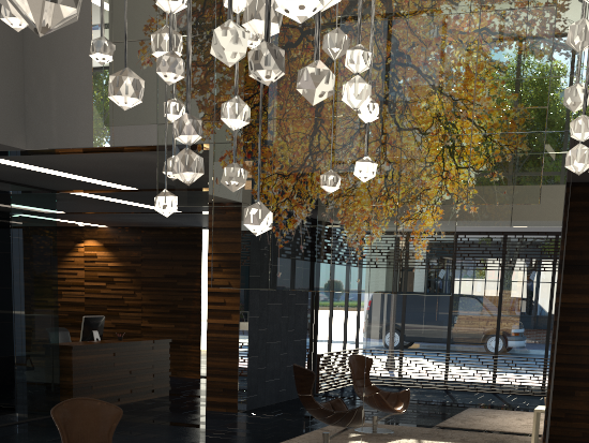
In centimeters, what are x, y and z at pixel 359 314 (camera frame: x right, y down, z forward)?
(51, 71, 735)

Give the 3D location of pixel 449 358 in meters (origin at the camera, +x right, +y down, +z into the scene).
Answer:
(1.18, 1.01, 7.06)

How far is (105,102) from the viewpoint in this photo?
23.7 ft

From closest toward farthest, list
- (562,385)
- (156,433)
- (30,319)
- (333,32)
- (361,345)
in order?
(333,32), (361,345), (562,385), (156,433), (30,319)

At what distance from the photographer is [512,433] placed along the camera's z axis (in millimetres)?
6831

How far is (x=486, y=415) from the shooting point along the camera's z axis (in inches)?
272

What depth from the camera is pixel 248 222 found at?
45.6 inches

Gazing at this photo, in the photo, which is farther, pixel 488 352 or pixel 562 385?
pixel 562 385

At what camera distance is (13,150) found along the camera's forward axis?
8.68m

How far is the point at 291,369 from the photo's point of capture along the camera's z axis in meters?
7.52

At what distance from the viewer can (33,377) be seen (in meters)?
11.3

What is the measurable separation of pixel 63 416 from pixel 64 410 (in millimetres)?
52

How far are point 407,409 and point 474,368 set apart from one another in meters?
0.61

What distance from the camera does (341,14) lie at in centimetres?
662

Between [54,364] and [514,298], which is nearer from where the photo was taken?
[514,298]

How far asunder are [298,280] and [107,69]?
2113mm

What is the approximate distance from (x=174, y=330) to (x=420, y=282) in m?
11.2

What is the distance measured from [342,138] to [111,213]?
373 inches

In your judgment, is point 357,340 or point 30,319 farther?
point 30,319

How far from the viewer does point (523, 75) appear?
6147 millimetres

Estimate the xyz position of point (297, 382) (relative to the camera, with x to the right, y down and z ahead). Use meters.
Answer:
(0.03, 1.27, 7.50)

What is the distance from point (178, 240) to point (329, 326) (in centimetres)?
1077

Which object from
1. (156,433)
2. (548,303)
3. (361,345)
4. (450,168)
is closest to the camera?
(450,168)
